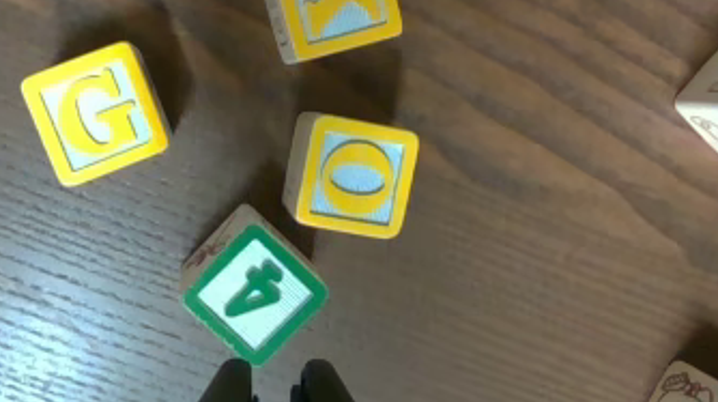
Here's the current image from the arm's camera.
1. How much is the width of the yellow block seen at (89, 97)? Answer in centimetres.
3.0 cm
2. In this picture, how far from the camera is the yellow block seen at (89, 97)? Answer in centimetres.
17.8 cm
